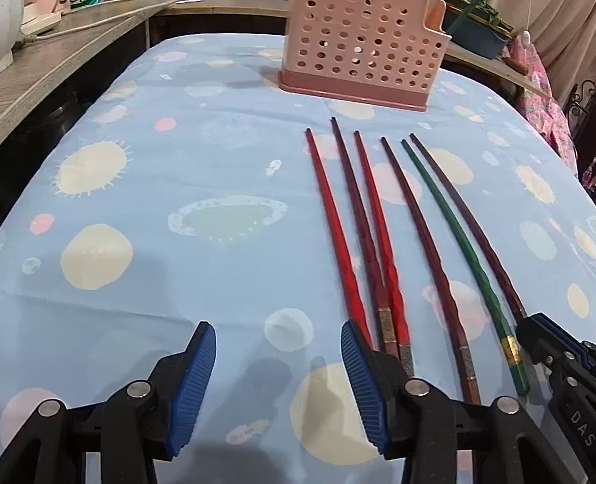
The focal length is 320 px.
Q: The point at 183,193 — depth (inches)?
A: 8.0 inches.
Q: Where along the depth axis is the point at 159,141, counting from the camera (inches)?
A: 9.3 inches.
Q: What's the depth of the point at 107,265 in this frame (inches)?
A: 6.3 inches.
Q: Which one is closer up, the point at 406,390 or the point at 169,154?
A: The point at 406,390.
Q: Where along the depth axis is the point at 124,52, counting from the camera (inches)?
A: 18.3 inches.
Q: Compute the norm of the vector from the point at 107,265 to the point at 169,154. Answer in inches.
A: 4.2 inches.
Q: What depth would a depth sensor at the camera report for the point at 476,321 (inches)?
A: 6.8 inches.
